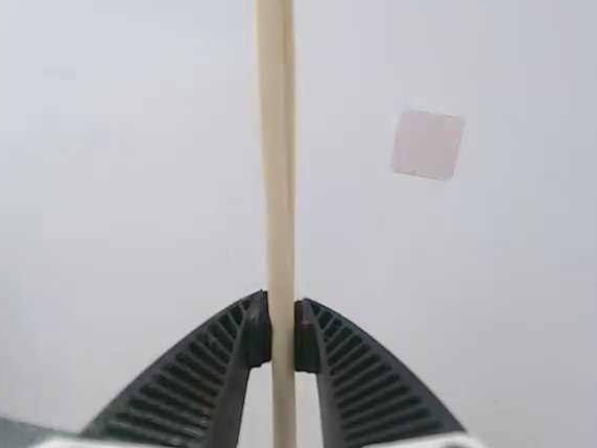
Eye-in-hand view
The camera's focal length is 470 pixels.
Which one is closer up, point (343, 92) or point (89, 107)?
Point (343, 92), it seems.

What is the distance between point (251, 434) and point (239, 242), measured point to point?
They're about 20.9 cm apart.

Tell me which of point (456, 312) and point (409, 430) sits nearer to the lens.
point (409, 430)

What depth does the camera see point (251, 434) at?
Roughly 51.2 cm.

